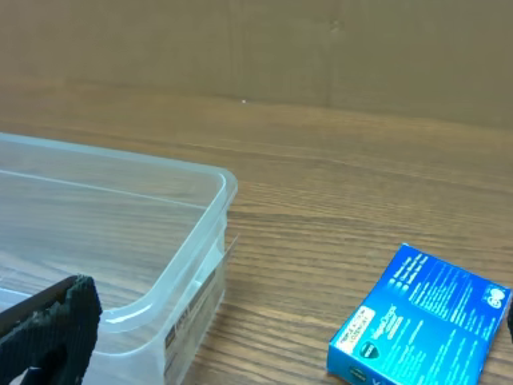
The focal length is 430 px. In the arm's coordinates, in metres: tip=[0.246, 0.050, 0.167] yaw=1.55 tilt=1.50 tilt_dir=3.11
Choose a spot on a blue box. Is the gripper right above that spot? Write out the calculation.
Blue box: pixel (422, 316)
Spot straight below the gripper: below the image
Error right in the image ≈ 0.083 m
Error up in the image ≈ 0.124 m
Image right, in the arm's axes = (cos(yaw), sin(yaw)) = (cos(1.55), sin(1.55)) = (0.021, 1.000)
Image up, in the arm's axes = (-sin(yaw), cos(yaw)) = (-1.000, 0.021)
Move = error right × image right + error up × image up = 0.083 × (0.021, 1.000) + 0.124 × (-1.000, 0.021) = (-0.122, 0.086) m
Target = tip + move = (0.246, 0.050) + (-0.122, 0.086) = (0.124, 0.136) m
Length of the move = √((-0.122)² + 0.086²) = 0.149 m
Lined up (within 0.02 m)? 0.149 ≥ 0.02, so no
